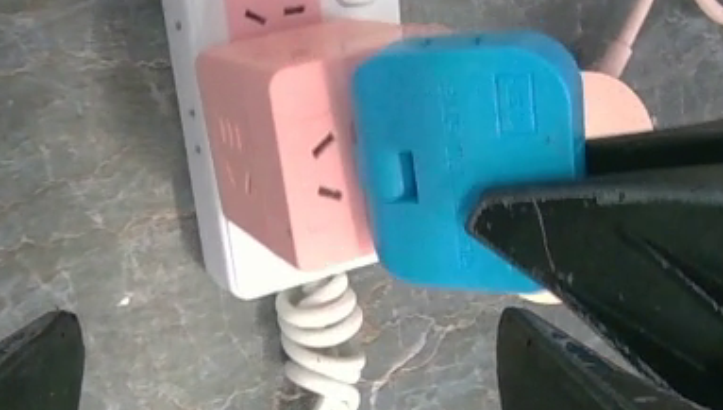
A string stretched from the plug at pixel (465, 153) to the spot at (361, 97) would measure 3 centimeters.
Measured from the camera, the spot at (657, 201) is 18 centimeters away.
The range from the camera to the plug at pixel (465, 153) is 20 centimeters.
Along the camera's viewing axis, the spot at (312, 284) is 31 centimeters out.
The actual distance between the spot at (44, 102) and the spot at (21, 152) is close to 2 centimeters.
